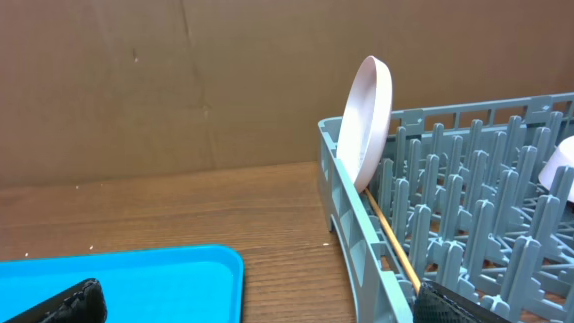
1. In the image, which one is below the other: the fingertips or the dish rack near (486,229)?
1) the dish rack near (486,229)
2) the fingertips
2) the fingertips
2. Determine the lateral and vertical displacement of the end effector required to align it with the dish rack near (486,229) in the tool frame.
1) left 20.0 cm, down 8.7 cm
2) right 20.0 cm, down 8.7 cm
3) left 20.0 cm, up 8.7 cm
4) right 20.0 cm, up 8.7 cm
2) right 20.0 cm, down 8.7 cm
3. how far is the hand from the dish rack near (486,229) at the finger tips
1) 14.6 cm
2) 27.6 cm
2) 27.6 cm
